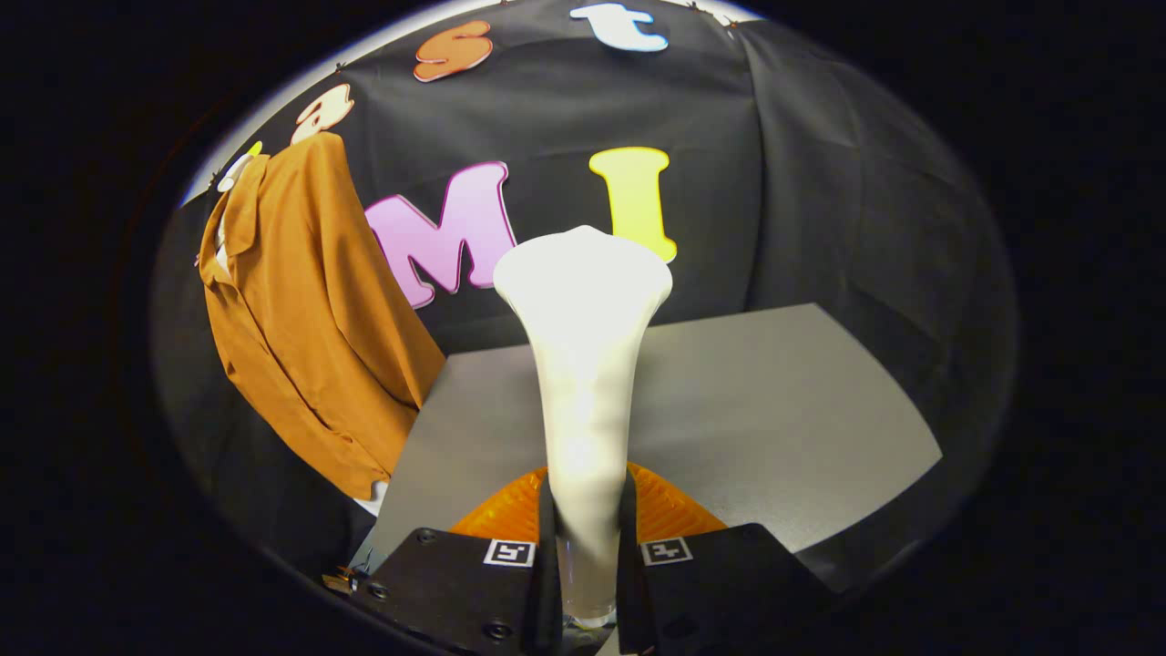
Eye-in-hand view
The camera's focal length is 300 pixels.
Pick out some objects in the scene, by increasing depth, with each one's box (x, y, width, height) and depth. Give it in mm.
yellow letter I: [589, 147, 88, 115]; 511 mm
purple letter M: [365, 161, 151, 147]; 550 mm

